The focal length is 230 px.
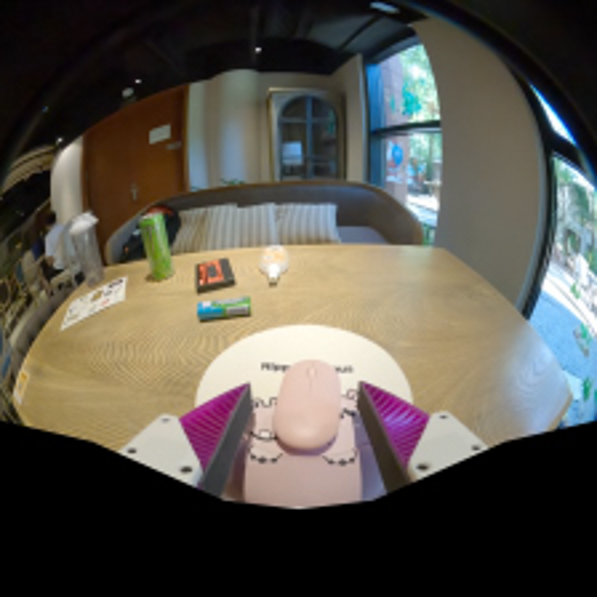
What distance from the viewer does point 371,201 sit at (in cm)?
134.2

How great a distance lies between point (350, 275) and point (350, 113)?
8.017ft

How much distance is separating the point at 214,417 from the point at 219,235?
1.19m

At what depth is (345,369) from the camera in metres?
0.25

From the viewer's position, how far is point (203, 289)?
0.41 m

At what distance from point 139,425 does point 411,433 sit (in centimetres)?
25.3

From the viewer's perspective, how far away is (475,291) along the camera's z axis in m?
0.39

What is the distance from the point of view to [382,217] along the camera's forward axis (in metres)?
1.25

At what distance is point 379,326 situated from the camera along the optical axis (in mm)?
315

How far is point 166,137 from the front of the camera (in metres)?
2.11

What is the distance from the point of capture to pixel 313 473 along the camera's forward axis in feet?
0.48

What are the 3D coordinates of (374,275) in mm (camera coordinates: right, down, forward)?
(151, -44, 449)

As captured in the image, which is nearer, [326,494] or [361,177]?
[326,494]

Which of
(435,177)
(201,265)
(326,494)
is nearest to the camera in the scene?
(326,494)

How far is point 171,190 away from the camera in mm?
2510

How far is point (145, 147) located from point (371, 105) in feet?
9.28

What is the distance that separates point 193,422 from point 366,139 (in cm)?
244.5

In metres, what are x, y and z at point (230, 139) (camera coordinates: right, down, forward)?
(-0.827, -1.912, 2.250)

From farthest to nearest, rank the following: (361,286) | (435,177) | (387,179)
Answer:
(387,179)
(435,177)
(361,286)

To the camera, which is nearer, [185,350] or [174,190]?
[185,350]

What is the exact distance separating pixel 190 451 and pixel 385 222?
136.0 cm

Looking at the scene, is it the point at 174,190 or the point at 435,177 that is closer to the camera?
the point at 435,177

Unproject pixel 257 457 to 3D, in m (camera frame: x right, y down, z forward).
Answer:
(-0.035, 0.135, 0.161)
